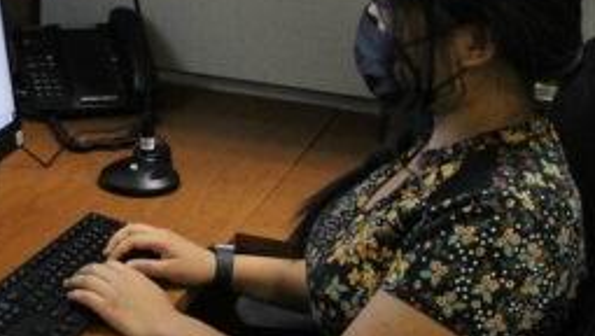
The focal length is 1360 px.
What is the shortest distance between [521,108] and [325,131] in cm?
87

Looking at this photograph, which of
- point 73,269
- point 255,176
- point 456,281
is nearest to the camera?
point 456,281

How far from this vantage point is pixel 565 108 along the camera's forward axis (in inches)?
67.6

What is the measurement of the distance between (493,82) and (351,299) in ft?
0.90

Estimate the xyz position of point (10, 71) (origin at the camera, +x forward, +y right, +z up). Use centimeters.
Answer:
(187, -40, 14)

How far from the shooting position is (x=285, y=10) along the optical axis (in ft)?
7.83

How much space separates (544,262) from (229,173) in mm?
784

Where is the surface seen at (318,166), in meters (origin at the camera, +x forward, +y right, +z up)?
(2.13, 0.03, 0.00)

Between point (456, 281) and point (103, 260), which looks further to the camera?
point (103, 260)

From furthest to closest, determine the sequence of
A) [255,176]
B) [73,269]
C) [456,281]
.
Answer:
[255,176] > [73,269] > [456,281]

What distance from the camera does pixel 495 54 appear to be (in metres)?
1.39

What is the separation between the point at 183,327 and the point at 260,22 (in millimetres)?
1002

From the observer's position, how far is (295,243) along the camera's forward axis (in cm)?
179

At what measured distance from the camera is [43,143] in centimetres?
211

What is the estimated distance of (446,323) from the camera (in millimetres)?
1333

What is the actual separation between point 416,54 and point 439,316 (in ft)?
0.86

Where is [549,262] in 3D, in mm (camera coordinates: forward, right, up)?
(1361, 244, -91)

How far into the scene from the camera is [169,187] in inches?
76.6

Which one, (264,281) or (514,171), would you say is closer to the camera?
(514,171)

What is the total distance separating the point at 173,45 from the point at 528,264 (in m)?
1.24

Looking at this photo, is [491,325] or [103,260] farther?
[103,260]

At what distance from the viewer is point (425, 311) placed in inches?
52.5

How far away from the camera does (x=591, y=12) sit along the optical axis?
224 cm
